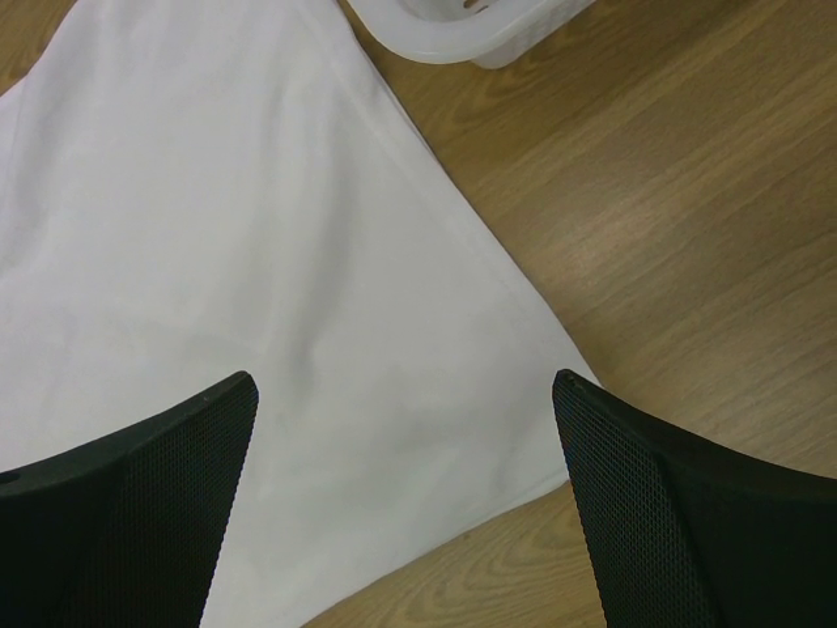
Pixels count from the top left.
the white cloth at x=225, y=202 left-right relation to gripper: left
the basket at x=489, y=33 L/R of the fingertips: right
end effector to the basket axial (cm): 10.3
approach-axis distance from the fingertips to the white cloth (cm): 18.0
